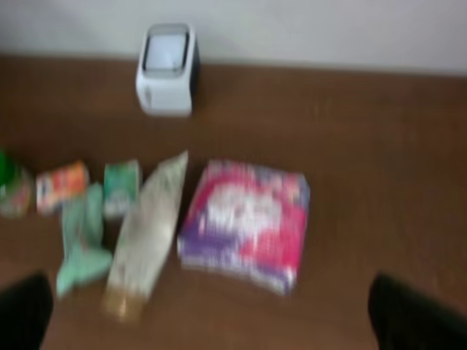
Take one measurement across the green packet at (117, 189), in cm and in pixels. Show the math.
Real size ≈ 5.0 cm
Edges: (103, 189), (138, 189)
Apparent size = 138 - 103 = 35 px
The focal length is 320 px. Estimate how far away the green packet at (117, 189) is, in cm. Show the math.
Depth = focal length · real size / apparent size = 320 · 5.0 / 35 = 45.7 cm
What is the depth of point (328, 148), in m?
0.453
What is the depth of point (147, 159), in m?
0.492
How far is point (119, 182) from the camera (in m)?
0.441
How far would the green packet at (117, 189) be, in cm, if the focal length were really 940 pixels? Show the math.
Depth = focal length · real size / apparent size = 940 · 5.0 / 35 = 134.3 cm
